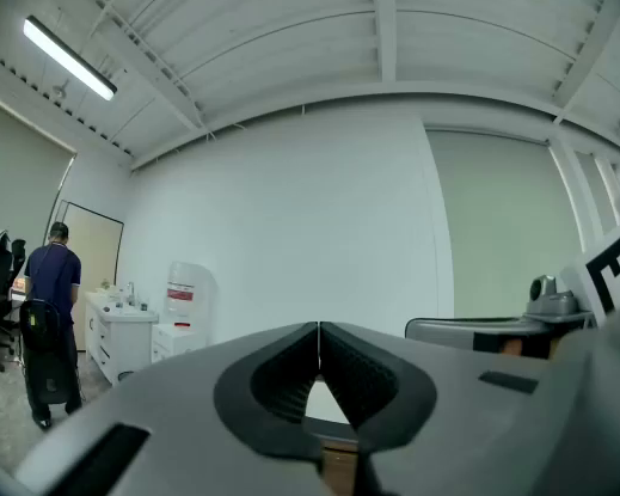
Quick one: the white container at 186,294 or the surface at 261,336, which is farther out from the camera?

It's the white container at 186,294.

